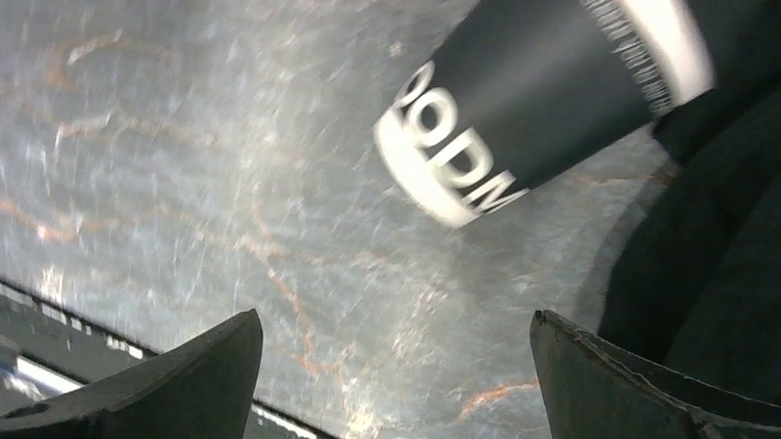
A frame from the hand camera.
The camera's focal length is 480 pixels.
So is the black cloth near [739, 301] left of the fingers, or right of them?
Right
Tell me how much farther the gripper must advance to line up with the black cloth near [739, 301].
0.04 meters
